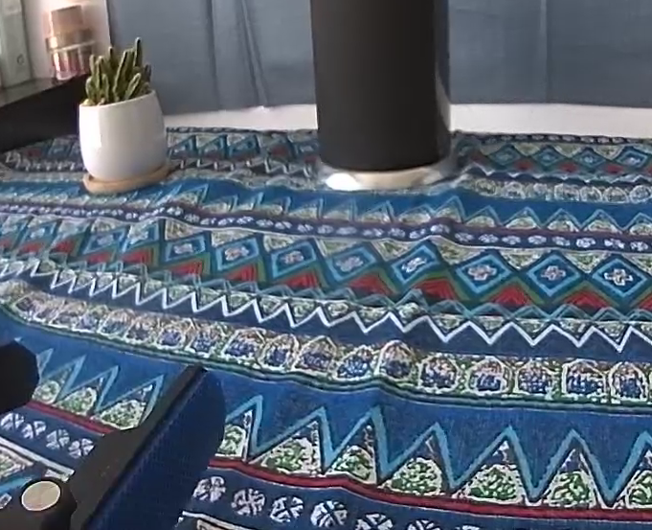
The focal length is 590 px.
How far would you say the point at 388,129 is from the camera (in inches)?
16.38

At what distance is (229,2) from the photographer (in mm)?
664

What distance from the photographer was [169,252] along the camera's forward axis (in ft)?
1.177

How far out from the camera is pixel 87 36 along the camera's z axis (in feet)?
2.434

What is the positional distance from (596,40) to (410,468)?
20.74 inches

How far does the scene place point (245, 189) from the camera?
0.454 meters

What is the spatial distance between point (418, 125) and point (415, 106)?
1.4 cm

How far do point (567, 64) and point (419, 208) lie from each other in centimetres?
31.2

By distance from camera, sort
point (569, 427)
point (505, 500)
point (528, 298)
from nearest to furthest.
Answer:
1. point (505, 500)
2. point (569, 427)
3. point (528, 298)

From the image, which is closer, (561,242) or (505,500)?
(505,500)

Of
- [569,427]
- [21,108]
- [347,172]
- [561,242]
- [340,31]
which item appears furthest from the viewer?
[21,108]

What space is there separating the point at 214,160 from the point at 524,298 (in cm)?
34.9

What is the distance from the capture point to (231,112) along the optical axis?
730 millimetres

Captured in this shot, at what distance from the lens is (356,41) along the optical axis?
1.287ft

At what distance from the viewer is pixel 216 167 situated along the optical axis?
20.09 inches

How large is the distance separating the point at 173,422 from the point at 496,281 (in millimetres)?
225

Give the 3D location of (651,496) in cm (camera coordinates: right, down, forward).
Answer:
(9.7, 7.6, 15.4)

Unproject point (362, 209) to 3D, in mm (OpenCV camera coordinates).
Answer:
(24, -37, 396)

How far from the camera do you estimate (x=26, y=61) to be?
31.43 inches

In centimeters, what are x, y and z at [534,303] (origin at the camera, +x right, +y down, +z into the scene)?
(9.8, 1.9, 26.7)

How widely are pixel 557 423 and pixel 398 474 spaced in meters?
0.060

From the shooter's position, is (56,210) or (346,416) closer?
(346,416)

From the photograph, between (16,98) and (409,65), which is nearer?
(409,65)
